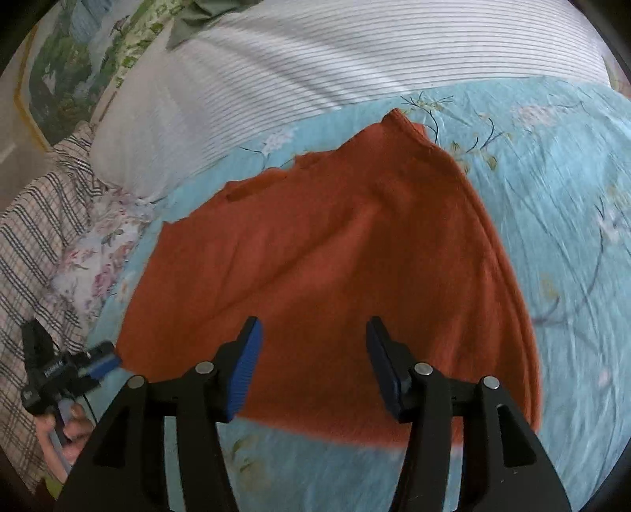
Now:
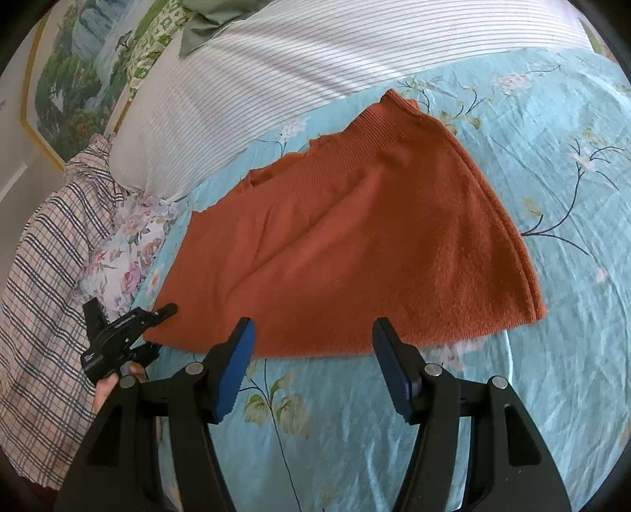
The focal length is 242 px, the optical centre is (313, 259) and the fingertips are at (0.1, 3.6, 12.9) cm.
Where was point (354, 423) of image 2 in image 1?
[316, 505]
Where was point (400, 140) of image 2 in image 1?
[401, 174]
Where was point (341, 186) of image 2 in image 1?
[326, 220]
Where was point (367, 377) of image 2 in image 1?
[333, 466]
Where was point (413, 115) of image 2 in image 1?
[419, 145]
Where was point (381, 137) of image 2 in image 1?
[379, 166]
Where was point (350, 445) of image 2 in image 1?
out of view
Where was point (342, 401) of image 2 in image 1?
[306, 482]
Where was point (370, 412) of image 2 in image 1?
[333, 499]
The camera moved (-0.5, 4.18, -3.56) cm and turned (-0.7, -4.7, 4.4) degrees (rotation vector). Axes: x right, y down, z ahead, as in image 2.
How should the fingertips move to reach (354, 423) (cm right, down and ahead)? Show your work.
Same point in image 1: (316, 505)
Lens distortion: too large to triangulate
Depth by eye ≈ 12.2 cm
Right of the camera ≈ 2.5 cm
Down from the camera ≈ 10.0 cm
From the fingertips = (right, down, depth) - fingertips = (2.5, 10.0, 12.2) - (0.1, 3.6, 12.9) = (2.4, 6.4, -0.7) cm
Between the fingers? no
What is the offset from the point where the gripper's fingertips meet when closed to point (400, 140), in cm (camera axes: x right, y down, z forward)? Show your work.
Same point in image 1: (401, 174)
Lens distortion: too large to triangulate
Depth by eye ≈ 22.3 cm
Right of the camera ≈ 9.2 cm
Down from the camera ≈ -12.6 cm
From the fingertips = (right, down, depth) - fingertips = (9.2, -12.6, 22.3) - (0.1, 3.6, 12.9) = (9.1, -16.2, 9.4) cm
Between the fingers? no
